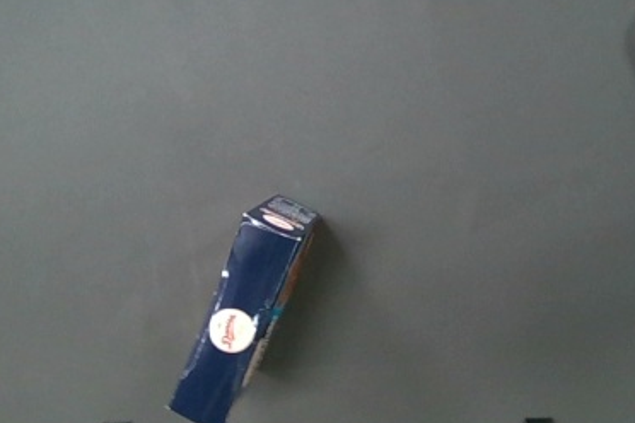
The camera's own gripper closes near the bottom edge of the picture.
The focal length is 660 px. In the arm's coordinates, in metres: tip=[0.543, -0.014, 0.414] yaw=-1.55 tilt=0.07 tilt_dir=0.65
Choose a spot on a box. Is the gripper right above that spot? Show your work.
Box: pixel (258, 277)
Going straight down, the gripper lands at: (374, 216)
Error right in the picture ≈ -0.077 m
Error up in the picture ≈ -0.025 m
Picture right, in the arm's axes = (cos(yaw), sin(yaw)) = (cos(-1.55), sin(-1.55)) = (0.021, -1.000)
Picture up, in the arm's axes = (-sin(yaw), cos(yaw)) = (1.000, 0.021)
Move = error right × picture right + error up × picture up = -0.077 × (0.021, -1.000) + (-0.025) × (1.000, 0.021) = (-0.027, 0.076) m
New position = tip + move = (0.543, -0.014) + (-0.027, 0.076) = (0.516, 0.062) m
Distance to move = √((-0.027)² + 0.076²) = 0.081 m
Lined up (within 0.02 m)? 0.081 ≥ 0.02, so no
